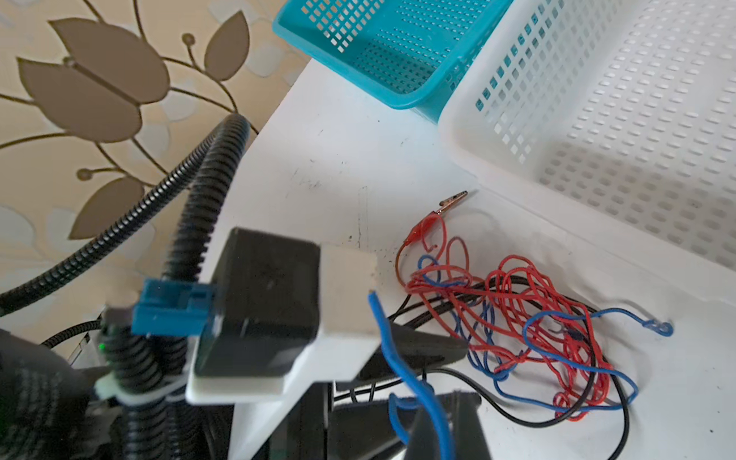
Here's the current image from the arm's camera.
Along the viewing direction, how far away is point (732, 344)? 202 millimeters
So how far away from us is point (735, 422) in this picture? 192 millimeters
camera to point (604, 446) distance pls 232 millimeters
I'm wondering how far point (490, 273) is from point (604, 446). 137 millimeters
